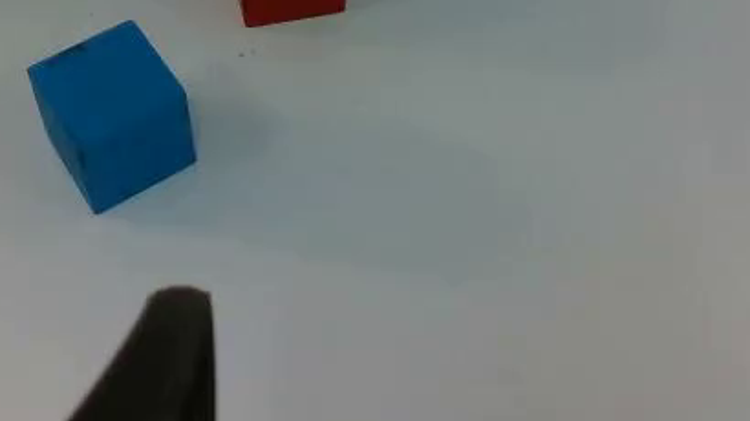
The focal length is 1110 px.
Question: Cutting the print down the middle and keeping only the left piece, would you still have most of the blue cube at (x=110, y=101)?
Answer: Yes.

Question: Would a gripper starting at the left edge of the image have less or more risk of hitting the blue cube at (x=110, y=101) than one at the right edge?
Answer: More.

